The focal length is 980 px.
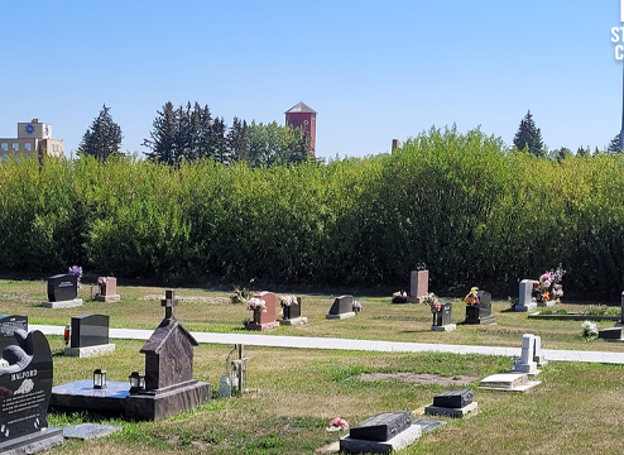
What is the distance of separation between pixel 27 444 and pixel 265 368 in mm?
7387

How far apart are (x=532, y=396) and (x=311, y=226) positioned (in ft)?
82.7

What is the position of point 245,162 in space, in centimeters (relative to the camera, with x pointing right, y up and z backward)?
(-298, 292, -4420)

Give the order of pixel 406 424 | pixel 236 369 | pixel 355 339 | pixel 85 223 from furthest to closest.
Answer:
1. pixel 85 223
2. pixel 355 339
3. pixel 236 369
4. pixel 406 424

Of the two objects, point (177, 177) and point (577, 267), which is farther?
point (177, 177)

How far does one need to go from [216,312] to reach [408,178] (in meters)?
13.0

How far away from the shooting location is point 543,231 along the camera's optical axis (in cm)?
3702

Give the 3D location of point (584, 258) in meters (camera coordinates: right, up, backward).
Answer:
(9.84, -1.13, -36.21)

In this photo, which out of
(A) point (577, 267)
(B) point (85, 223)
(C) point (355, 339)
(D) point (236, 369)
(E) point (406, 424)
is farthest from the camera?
(B) point (85, 223)

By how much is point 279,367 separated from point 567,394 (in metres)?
5.36

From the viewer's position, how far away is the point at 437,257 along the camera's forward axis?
3832 centimetres

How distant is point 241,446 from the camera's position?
11.7 metres

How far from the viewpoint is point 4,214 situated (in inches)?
1748

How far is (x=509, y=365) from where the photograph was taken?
18385mm

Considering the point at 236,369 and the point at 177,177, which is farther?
the point at 177,177

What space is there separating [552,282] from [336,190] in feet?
37.2

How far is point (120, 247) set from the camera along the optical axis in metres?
41.5

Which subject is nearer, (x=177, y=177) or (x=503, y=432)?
(x=503, y=432)

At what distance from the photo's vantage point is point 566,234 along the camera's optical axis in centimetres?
3671

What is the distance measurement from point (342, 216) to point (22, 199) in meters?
15.1

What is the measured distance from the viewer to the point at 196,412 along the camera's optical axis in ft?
45.2

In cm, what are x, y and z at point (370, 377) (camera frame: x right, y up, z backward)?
(102, -259, -1702)

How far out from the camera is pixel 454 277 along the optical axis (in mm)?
38359
